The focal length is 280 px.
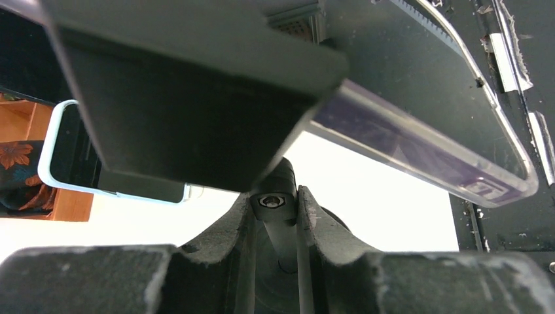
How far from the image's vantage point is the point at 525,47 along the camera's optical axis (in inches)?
11.42

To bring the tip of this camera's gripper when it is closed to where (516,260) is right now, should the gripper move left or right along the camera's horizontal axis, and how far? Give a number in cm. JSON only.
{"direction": "right", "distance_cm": 3.0}

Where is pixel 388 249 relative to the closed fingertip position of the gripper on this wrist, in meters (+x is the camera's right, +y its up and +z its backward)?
(0.109, -0.074, -0.135)

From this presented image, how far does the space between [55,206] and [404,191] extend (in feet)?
1.384

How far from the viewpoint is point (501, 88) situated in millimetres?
289

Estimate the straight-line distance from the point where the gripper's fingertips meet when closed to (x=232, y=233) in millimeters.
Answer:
64

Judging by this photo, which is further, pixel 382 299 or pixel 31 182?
pixel 31 182

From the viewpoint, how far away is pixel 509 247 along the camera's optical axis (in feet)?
0.829

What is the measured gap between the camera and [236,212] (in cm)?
10.7

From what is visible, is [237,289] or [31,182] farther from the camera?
[31,182]

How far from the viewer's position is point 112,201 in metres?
0.393

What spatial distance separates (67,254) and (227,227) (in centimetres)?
5.9

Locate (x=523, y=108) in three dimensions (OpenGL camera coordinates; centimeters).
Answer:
(24.0, 4.9, -27.9)

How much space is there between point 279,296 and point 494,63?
31.8cm

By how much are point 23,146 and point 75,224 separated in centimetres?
12.4

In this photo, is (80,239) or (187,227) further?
(80,239)

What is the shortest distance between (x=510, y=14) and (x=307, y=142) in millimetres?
258

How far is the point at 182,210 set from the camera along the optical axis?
35.9cm

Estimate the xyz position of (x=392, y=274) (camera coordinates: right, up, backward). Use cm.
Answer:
(1.3, -1.4, -3.4)

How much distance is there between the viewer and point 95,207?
1.312ft

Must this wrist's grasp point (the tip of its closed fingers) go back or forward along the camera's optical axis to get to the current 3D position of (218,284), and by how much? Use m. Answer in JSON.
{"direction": "back", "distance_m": 0.095}

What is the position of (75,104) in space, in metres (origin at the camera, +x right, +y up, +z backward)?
(-0.175, 0.045, -0.238)

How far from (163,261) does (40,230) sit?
20.52 inches

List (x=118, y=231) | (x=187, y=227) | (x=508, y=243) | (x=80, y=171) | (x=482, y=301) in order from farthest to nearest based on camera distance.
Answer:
1. (x=118, y=231)
2. (x=187, y=227)
3. (x=508, y=243)
4. (x=80, y=171)
5. (x=482, y=301)

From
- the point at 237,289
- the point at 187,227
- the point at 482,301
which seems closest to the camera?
the point at 482,301

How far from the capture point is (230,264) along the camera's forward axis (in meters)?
0.066

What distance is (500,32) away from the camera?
11.87 inches
